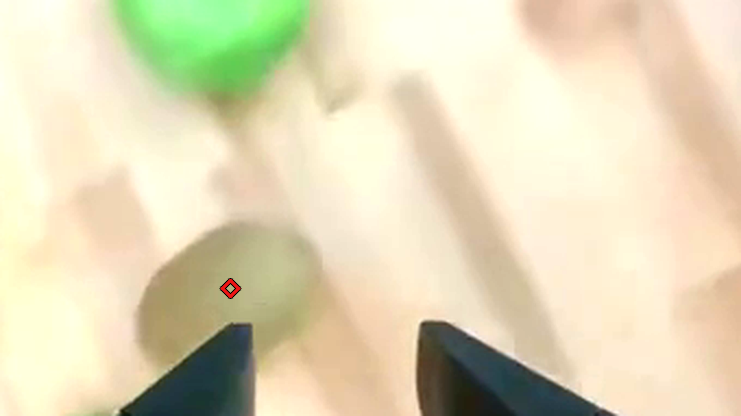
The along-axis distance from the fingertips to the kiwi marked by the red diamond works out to 13.7 centimeters.
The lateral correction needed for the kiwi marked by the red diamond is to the left.
